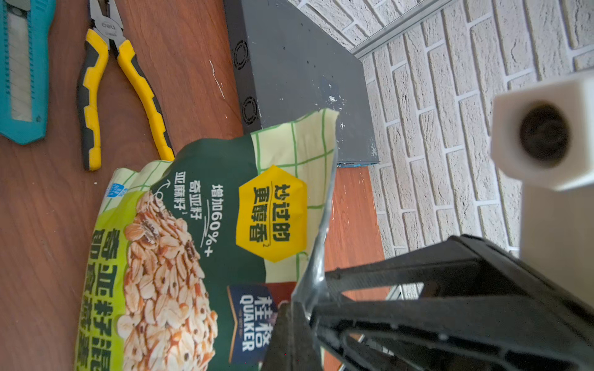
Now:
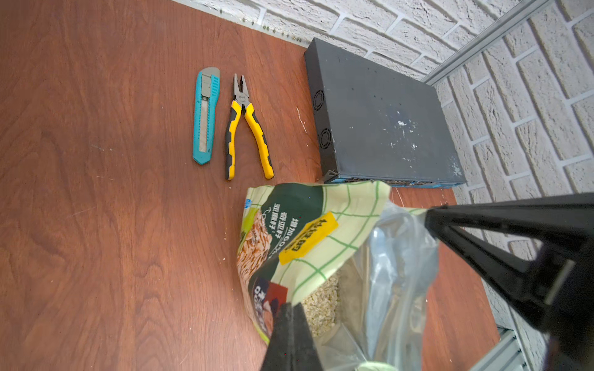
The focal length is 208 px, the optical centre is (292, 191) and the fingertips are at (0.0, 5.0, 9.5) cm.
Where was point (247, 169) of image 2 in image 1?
[127, 151]
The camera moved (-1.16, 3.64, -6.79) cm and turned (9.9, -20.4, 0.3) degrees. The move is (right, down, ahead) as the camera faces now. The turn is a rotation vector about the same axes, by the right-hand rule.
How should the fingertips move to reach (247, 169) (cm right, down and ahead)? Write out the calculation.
In image 1: (127, 151)
Lens distortion: small
Corrected for the turn = (127, 151) rotated by (-9.9, 20.4, -0.3) degrees = (226, 192)
Disparity in y = 192 - 169 = 23 px
Pixels from centre = 192 - 191 = 1 px
Depth = (focal length × move down - pixels from centre × move ahead) / disparity = (208 × 3.64 - 1 × (-6.79)) / 23 = (757.12 - (-6.79)) / 23 = 763.91 / 23 = 33.2 cm
Right of the camera ≈ -7.3 cm
Down from the camera ≈ -3.3 cm
Offset = (right, down, depth) - fingertips = (-7.3, -3.3, 33.2) - (0.0, 5.0, 9.5) = (-7.3, -8.3, 23.7) cm
Would closing now pinch that exact spot? no
